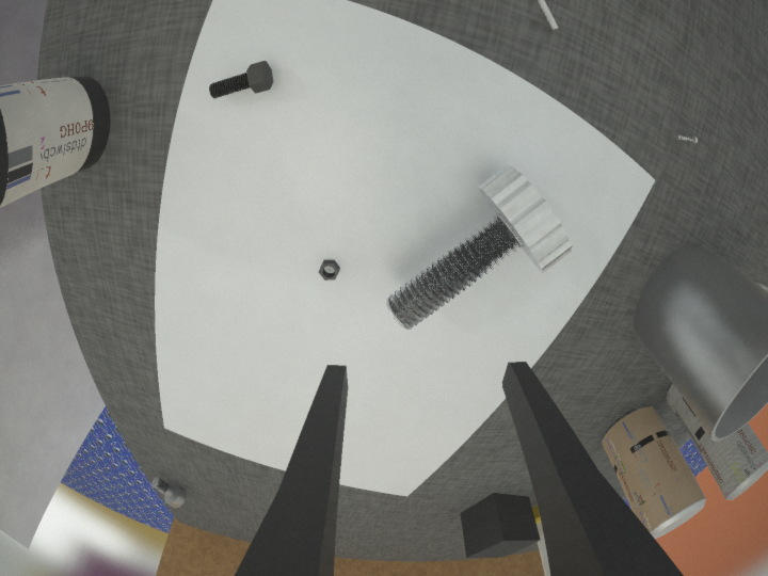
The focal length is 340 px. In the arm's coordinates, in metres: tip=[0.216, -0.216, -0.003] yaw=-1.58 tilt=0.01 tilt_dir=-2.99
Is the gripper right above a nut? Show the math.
Nut: at (325, 273)
Spot straight below the gripper: (417, 303)
Offset right in the picture ≈ -0.045 m
Offset up in the picture ≈ 0.000 m
Picture right, in the arm's axes = (cos(yaw), sin(yaw)) = (cos(-1.58), sin(-1.58)) = (-0.009, -1.000)
Picture up, in the arm's axes = (-sin(yaw), cos(yaw)) = (1.000, -0.009)
Move = offset right × picture right + offset up × picture up = -0.045 × (-0.009, -1.000) + 0.000 × (1.000, -0.009) = (0.000, 0.045) m
Target = tip + move = (0.216, -0.216) + (0.000, 0.045) = (0.216, -0.171) m
Distance to move = √(0.000² + 0.045²) = 0.045 m
Lined up (within 0.02 m)? 0.045 ≥ 0.02, so no
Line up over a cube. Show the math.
Cube: at (498, 526)
Spot straight below the gripper: (417, 303)
Offset right in the picture ≈ 0.108 m
Offset up in the picture ≈ -0.273 m
Picture right, in the arm's axes = (cos(yaw), sin(yaw)) = (cos(-1.58), sin(-1.58)) = (-0.009, -1.000)
Picture up, in the arm's axes = (-sin(yaw), cos(yaw)) = (1.000, -0.009)
Move = offset right × picture right + offset up × picture up = 0.108 × (-0.009, -1.000) + (-0.273) × (1.000, -0.009) = (-0.274, -0.106) m
Target = tip + move = (0.216, -0.216) + (-0.274, -0.106) = (-0.058, -0.322) m
Distance to move = √((-0.274)² + (-0.106)²) = 0.294 m
Lined up before moving (within 0.02 m)? 0.294 ≥ 0.02, so no
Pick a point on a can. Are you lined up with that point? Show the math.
Can: at (652, 472)
Spot straight below the gripper: (417, 303)
Offset right in the picture ≈ 0.214 m
Offset up in the picture ≈ -0.150 m
Picture right, in the arm's axes = (cos(yaw), sin(yaw)) = (cos(-1.58), sin(-1.58)) = (-0.009, -1.000)
Picture up, in the arm's axes = (-sin(yaw), cos(yaw)) = (1.000, -0.009)
Move = offset right × picture right + offset up × picture up = 0.214 × (-0.009, -1.000) + (-0.150) × (1.000, -0.009) = (-0.152, -0.213) m
Target = tip + move = (0.216, -0.216) + (-0.152, -0.213) = (0.064, -0.429) m
Distance to move = √((-0.152)² + (-0.213)²) = 0.262 m
Lined up (within 0.02 m)? 0.262 ≥ 0.02, so no
